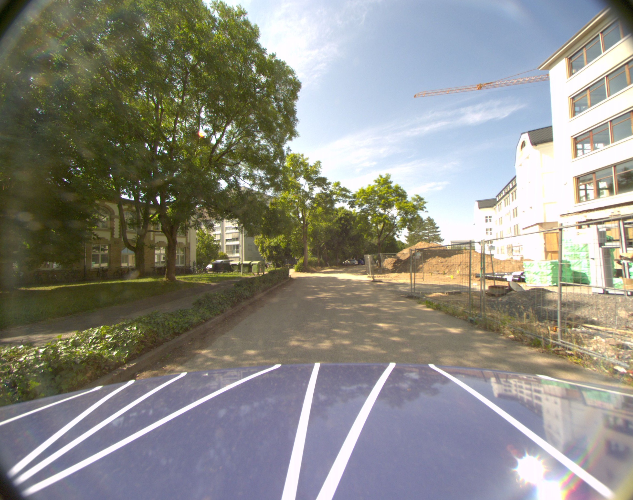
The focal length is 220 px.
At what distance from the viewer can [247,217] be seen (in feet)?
29.6

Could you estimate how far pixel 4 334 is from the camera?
16.2 ft

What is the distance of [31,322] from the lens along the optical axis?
551 centimetres

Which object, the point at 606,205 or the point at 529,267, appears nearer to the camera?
the point at 529,267

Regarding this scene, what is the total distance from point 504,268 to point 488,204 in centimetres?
6925

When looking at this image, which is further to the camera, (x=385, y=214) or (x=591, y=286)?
(x=385, y=214)

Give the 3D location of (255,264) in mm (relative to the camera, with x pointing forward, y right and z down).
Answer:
(23089, -6425, 1215)

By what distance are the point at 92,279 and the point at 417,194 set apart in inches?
1296

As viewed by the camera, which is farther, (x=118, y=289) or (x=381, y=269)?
(x=381, y=269)

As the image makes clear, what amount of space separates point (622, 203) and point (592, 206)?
1.85 m

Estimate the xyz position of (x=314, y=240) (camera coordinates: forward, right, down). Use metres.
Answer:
(32.74, -0.52, -1.83)

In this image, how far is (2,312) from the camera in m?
6.20

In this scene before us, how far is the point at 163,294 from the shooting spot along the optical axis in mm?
9939

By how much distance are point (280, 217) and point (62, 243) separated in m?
10.8

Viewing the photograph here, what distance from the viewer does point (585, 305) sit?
5.69 metres

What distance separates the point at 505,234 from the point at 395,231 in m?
50.5

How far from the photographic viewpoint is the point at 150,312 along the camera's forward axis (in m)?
6.79

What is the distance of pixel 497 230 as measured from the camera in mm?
68598

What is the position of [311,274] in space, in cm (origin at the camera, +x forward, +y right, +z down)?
(2470, -72, 243)

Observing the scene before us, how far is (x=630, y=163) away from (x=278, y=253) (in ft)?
132

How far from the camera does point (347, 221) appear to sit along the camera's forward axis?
1507 inches

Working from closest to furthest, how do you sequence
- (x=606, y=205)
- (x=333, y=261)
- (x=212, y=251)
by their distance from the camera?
1. (x=606, y=205)
2. (x=212, y=251)
3. (x=333, y=261)

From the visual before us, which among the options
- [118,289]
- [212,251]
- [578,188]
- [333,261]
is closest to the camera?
[118,289]
